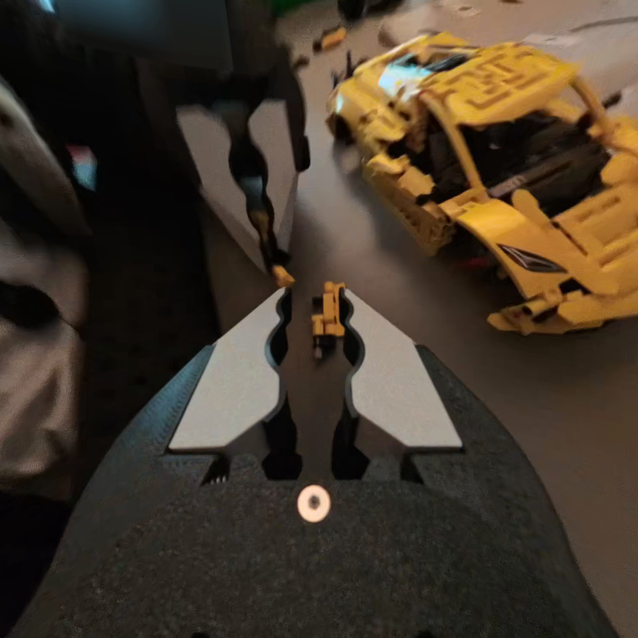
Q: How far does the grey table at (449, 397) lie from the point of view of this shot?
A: About 7.5cm.
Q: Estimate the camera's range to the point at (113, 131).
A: About 24.4cm.
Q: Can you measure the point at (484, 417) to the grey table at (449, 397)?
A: About 0.9cm.
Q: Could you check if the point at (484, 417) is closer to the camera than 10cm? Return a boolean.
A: True
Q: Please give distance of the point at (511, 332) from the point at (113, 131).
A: About 36.1cm.
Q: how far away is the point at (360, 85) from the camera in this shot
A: About 21.4cm.
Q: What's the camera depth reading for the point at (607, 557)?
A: About 11.6cm.
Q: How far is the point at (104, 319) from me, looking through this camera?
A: About 20.0cm.
